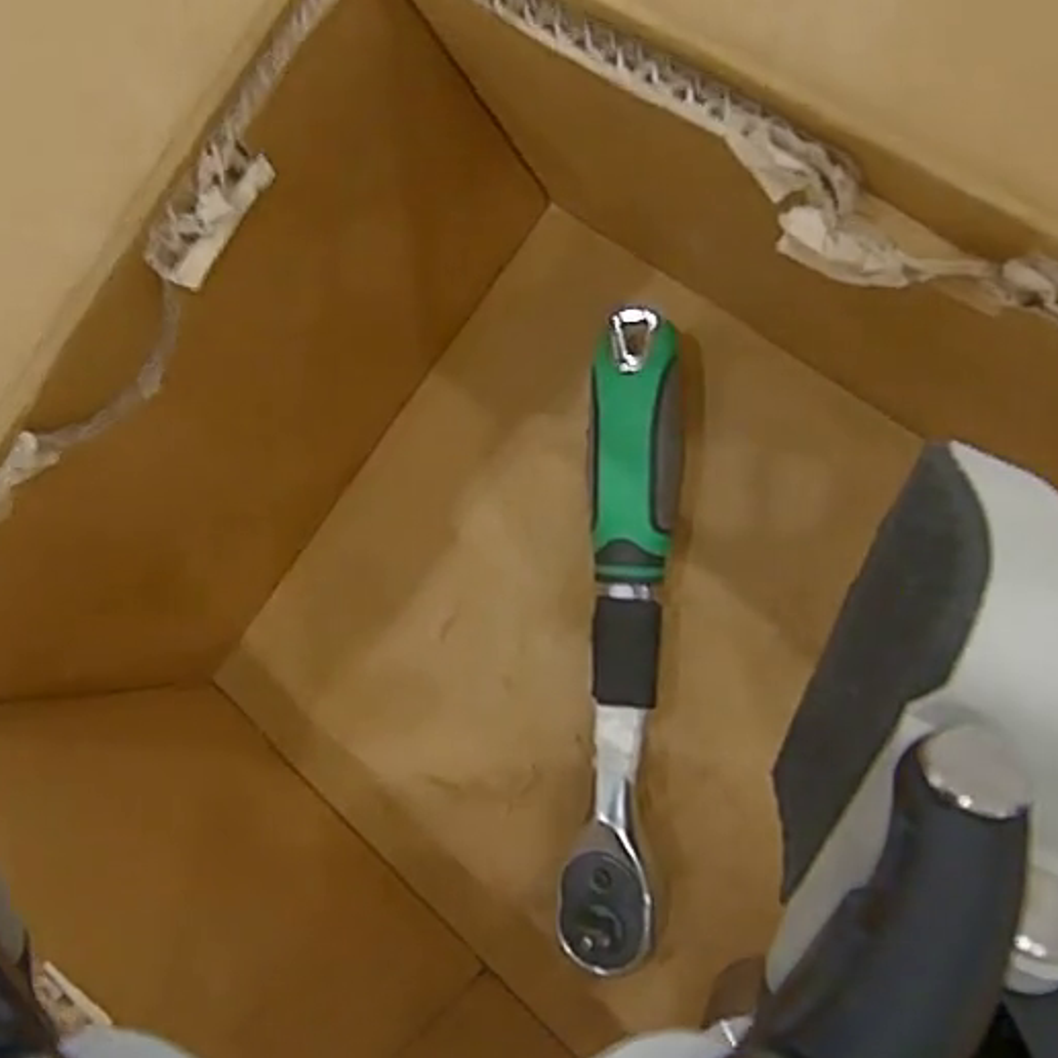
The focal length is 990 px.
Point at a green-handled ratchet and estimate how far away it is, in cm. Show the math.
Position in the image: (638, 429)
Endpoints: (603, 975), (644, 308)
Apparent span = √((644 − 603)² + (975 − 308)²) = 668 px
Real span ≈ 19.9 cm
Distance = focal length × real span / apparent span = 990 × 19.9 / 668 = 29.5 cm
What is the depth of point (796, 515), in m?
0.307
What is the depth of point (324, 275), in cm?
27.7
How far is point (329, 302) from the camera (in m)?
0.286
